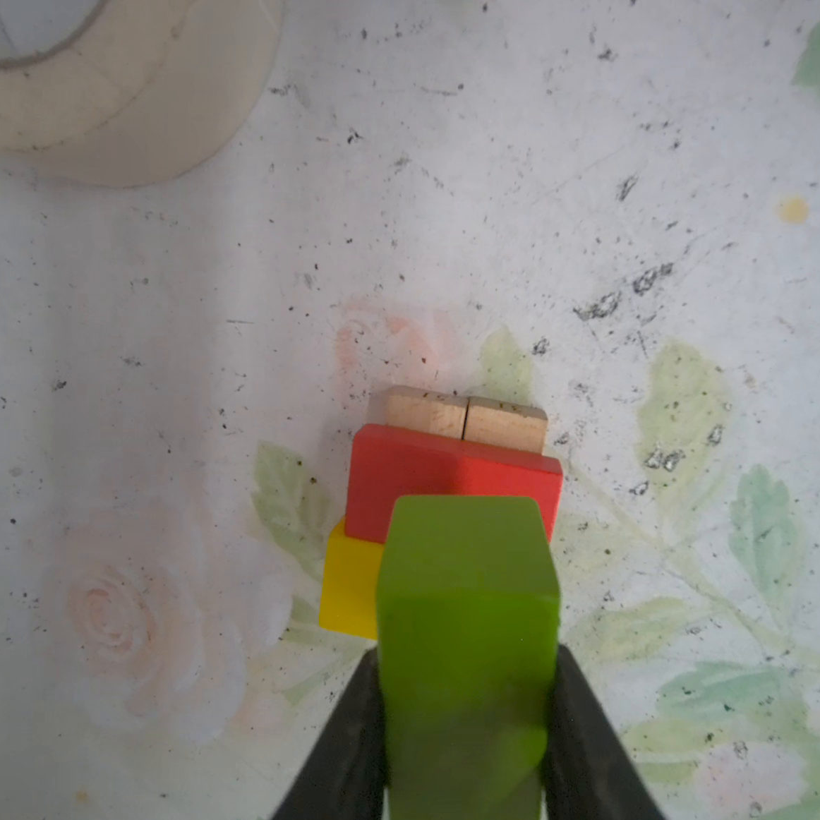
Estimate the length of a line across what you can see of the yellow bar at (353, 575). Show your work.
True size ≈ 2.9 cm
Edges: (347, 634), (357, 539)
Size in the image = √((357 - 347)² + (634 - 539)²) = 96 px
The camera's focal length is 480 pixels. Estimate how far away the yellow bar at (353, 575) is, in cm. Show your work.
Distance from the camera = focal length · true size / size in the image = 480 · 2.9 / 96 = 14.5 cm
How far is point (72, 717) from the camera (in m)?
0.20
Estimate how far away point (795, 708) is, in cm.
17.0
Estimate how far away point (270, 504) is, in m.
0.17
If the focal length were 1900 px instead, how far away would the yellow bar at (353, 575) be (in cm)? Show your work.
Distance from the camera = focal length · true size / size in the image = 1900 · 2.9 / 96 = 57.4 cm
